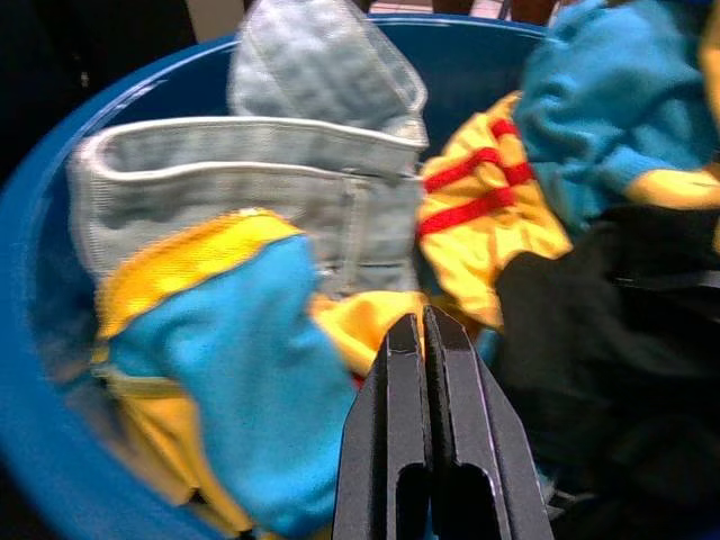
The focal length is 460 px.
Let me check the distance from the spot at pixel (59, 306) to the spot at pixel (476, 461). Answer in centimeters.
13.7 cm.

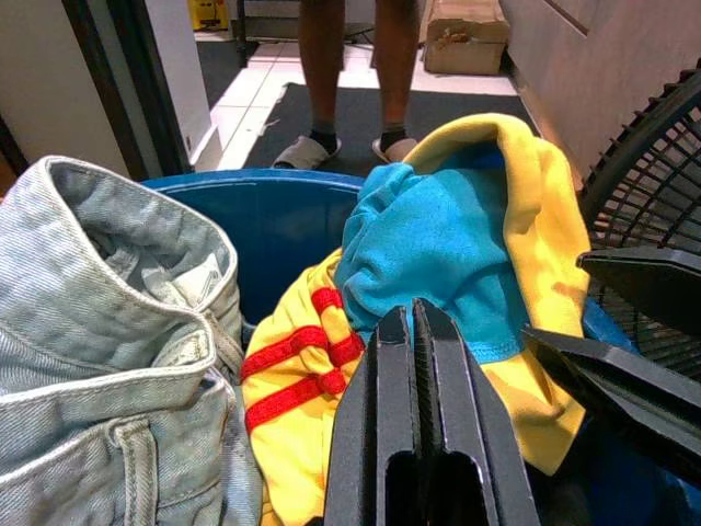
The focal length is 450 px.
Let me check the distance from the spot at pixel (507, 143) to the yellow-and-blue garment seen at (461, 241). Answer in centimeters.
4.6 cm.

